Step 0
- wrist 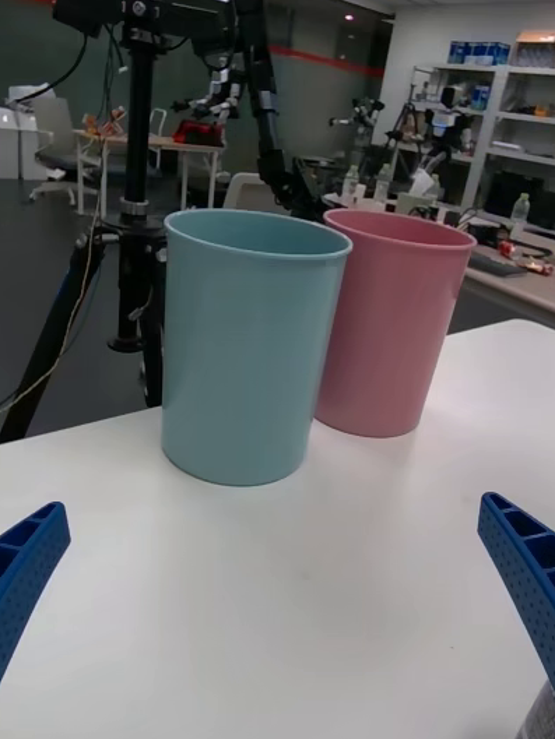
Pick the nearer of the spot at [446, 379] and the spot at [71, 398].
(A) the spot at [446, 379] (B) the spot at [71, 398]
(A) the spot at [446, 379]
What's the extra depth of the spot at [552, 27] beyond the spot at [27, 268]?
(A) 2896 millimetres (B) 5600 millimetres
(A) 2896 millimetres
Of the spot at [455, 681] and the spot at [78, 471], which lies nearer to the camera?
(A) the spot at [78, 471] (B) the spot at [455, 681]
(B) the spot at [455, 681]
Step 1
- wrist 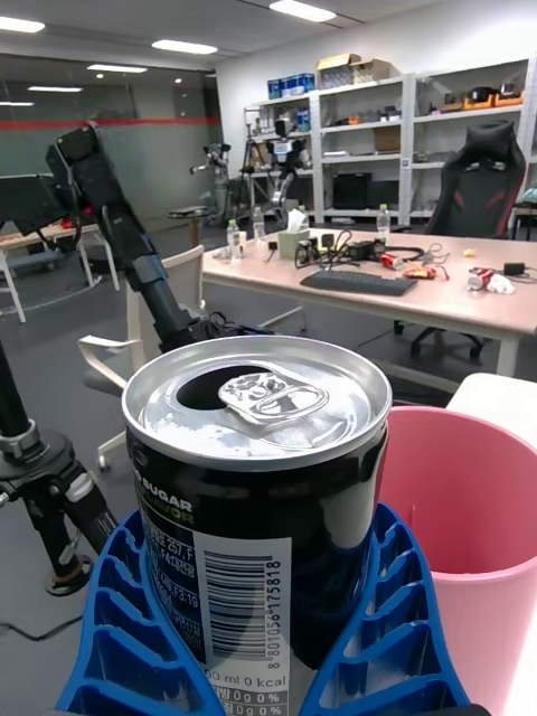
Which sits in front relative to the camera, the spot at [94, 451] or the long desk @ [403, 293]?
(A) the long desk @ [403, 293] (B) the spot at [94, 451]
(A) the long desk @ [403, 293]
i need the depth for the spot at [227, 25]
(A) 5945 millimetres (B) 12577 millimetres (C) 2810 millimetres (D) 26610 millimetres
(A) 5945 millimetres
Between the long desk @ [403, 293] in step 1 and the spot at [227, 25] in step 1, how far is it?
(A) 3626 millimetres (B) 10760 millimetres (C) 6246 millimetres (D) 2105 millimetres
(C) 6246 millimetres
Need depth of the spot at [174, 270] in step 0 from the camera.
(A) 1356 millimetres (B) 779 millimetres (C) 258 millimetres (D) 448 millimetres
(D) 448 millimetres
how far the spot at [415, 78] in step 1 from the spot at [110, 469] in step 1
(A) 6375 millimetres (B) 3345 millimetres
(A) 6375 millimetres
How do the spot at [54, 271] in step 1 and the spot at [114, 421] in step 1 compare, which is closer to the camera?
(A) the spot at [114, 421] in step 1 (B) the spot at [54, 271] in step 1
(A) the spot at [114, 421] in step 1
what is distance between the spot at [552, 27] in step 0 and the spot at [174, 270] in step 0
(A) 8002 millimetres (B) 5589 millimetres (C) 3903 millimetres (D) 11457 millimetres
(A) 8002 millimetres
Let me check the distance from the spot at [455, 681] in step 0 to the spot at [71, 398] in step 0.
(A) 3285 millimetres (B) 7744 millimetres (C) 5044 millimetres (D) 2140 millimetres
(D) 2140 millimetres
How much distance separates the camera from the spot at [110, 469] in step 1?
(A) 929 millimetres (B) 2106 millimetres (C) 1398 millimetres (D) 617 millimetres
(B) 2106 millimetres
